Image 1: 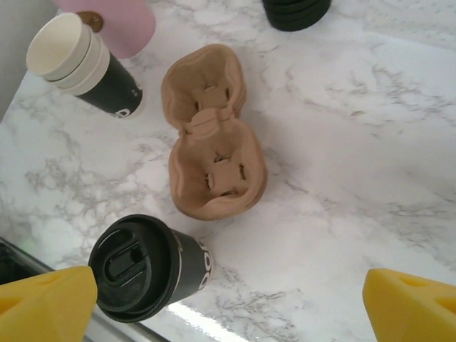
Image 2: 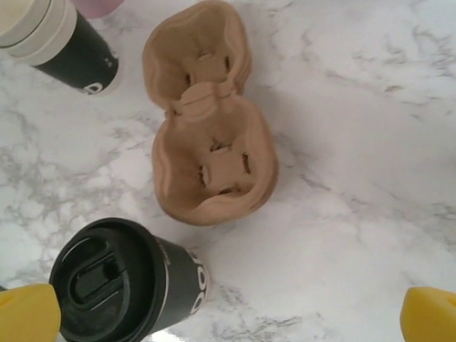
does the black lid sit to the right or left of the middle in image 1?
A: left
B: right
A
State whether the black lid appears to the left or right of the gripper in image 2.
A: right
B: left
B
